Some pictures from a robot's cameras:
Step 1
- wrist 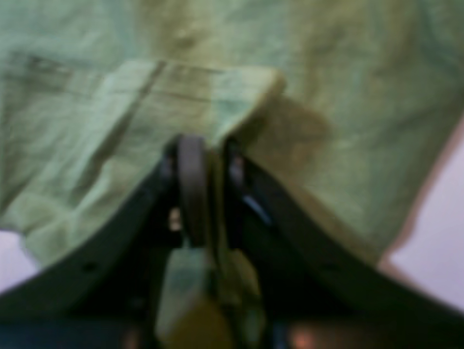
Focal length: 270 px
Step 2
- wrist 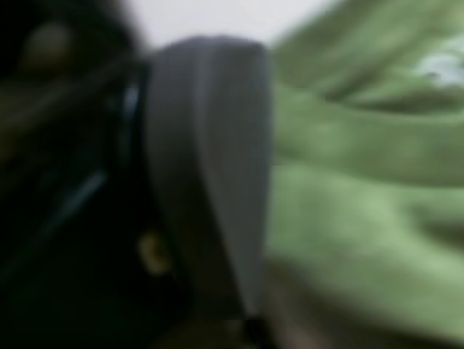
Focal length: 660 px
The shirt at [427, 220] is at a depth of 6.8 inches.
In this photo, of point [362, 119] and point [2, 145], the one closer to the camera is point [362, 119].
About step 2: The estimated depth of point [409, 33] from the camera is 7.7 inches.
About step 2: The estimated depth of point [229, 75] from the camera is 3.7 inches.
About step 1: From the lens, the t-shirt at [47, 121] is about 5.0 inches away.
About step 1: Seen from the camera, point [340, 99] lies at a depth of 4.2 inches.
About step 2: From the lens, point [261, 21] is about 10.7 inches away.
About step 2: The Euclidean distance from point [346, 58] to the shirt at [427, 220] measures 2.3 inches.
